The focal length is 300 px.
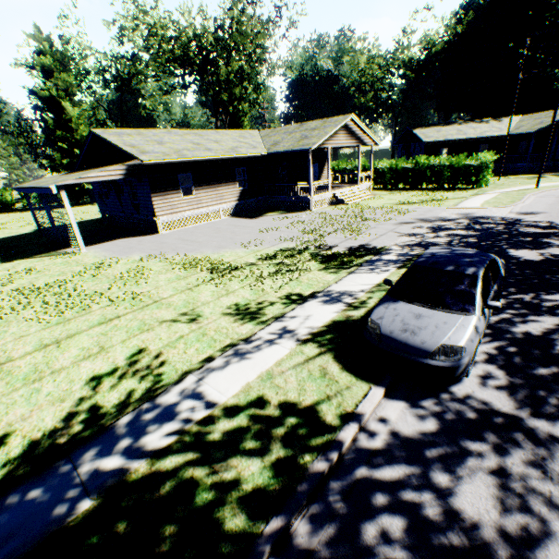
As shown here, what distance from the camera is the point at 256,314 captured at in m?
8.32

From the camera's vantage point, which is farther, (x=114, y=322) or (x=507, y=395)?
(x=114, y=322)

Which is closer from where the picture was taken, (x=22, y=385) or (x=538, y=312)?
(x=22, y=385)

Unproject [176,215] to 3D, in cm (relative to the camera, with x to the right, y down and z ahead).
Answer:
(-692, -428, 2012)

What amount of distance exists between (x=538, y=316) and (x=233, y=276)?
904cm

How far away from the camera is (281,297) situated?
30.3 ft

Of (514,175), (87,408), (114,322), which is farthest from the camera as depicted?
(514,175)

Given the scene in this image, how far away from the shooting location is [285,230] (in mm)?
17767

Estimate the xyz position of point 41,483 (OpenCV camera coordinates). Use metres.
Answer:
(-3.32, 2.84, 4.08)

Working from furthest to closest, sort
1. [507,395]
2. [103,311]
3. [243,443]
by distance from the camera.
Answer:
[103,311] > [507,395] > [243,443]

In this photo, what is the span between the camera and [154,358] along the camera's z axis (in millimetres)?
6759

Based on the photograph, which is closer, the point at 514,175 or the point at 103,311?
the point at 103,311

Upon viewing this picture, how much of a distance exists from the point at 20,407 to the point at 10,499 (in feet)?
7.51

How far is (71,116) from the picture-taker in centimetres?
3886

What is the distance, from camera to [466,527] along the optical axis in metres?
3.27

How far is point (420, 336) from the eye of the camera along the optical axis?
515 centimetres

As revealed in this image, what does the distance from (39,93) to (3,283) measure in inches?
1490

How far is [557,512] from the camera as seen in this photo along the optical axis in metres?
3.32

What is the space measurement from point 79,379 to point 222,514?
15.0ft

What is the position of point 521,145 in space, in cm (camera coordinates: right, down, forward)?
(3866, -2135, 4738)

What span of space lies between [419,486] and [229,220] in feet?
68.2

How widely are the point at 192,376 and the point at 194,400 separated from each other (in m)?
0.70

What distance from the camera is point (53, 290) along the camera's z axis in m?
11.5
